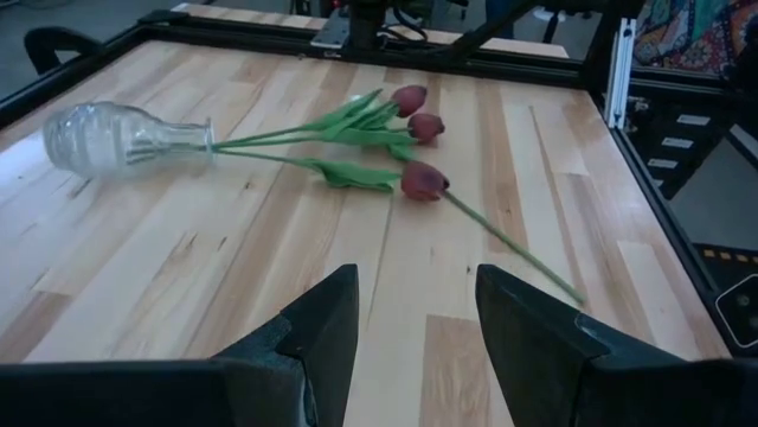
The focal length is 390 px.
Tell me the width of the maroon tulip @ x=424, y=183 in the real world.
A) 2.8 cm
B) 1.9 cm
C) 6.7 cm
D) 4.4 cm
D
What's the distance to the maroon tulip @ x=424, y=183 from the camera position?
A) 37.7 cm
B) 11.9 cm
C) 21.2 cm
A
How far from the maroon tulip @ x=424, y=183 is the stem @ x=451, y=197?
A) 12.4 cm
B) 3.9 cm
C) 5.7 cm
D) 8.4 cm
B
